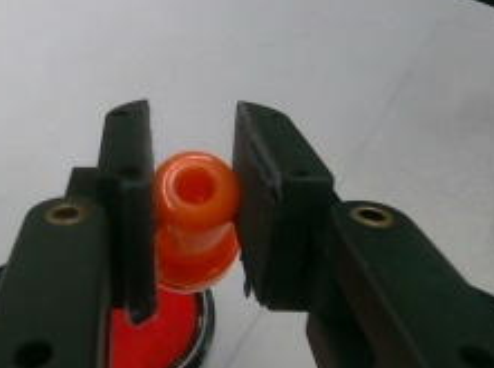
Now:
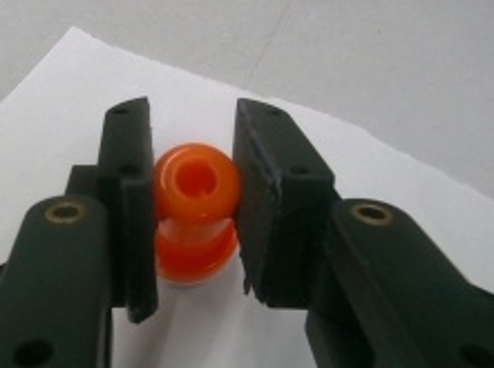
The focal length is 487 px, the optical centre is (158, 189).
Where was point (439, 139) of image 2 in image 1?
out of view
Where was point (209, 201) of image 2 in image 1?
moved
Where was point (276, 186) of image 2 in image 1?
on the gripper
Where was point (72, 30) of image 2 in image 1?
hidden
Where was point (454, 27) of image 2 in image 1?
out of view
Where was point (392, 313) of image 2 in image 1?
on the gripper
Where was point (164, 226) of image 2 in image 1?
moved
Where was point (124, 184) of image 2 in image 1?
on the gripper
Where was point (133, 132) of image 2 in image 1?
on the gripper
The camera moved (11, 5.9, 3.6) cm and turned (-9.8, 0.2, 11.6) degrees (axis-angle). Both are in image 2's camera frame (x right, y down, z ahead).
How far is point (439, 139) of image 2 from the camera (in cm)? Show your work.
In image 1: out of view, so can't triangulate
Estimated depth ≈ 14.2 cm
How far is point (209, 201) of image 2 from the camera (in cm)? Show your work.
In image 1: it moved, so can't triangulate
Estimated depth ≈ 9.4 cm
